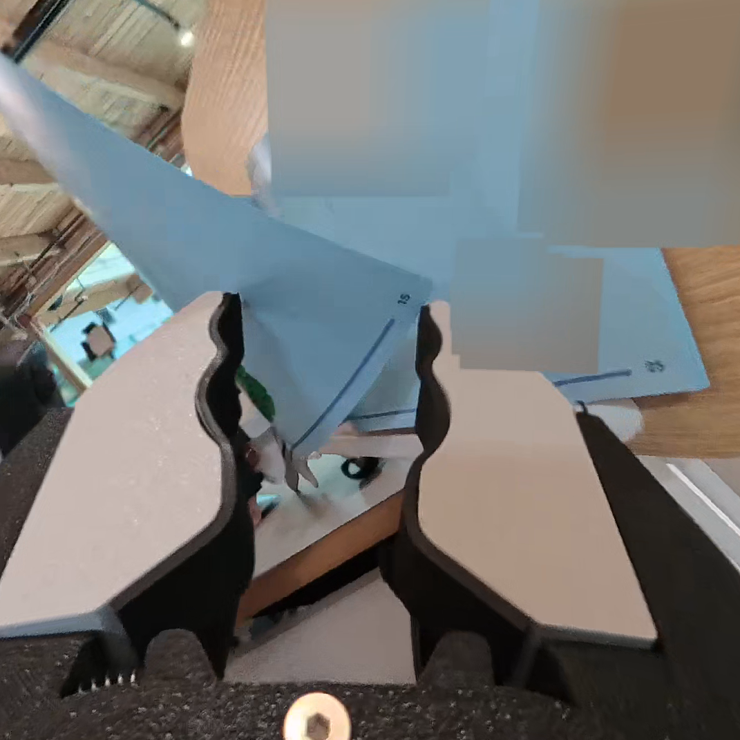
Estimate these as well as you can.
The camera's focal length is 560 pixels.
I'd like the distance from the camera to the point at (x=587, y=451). about 8.8 centimetres
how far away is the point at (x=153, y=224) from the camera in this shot about 12.9 centimetres
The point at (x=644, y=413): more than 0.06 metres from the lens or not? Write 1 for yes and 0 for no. 1
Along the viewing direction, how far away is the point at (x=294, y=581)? about 52.9 centimetres
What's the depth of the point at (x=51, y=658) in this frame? about 5.6 centimetres
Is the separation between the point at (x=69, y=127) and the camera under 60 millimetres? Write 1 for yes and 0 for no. 0
